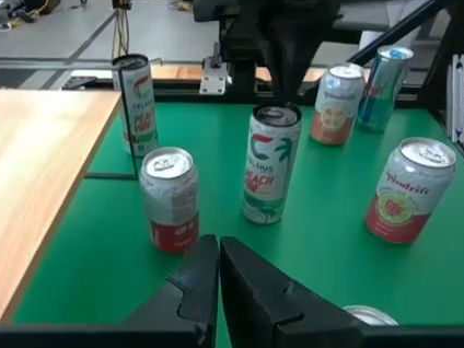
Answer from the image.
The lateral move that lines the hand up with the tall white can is 8.7 centimeters right.
